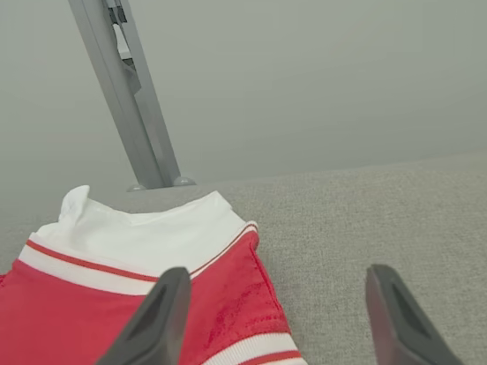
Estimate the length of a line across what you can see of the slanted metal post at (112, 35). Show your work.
Physical size ≈ 7.3 cm
Opposite edges: (85, 45), (136, 28)
Apparent size = √((136 - 85)² + (45 - 28)²) = 54 px
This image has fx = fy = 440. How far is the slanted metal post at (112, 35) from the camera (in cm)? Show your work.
Depth = focal length × physical size / apparent size = 440 × 7.3 / 54 = 59.5 cm
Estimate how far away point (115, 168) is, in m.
0.68
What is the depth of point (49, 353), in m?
0.21
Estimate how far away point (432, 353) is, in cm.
7.8
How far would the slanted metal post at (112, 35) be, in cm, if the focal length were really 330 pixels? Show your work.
Depth = focal length × physical size / apparent size = 330 × 7.3 / 54 = 44.6 cm
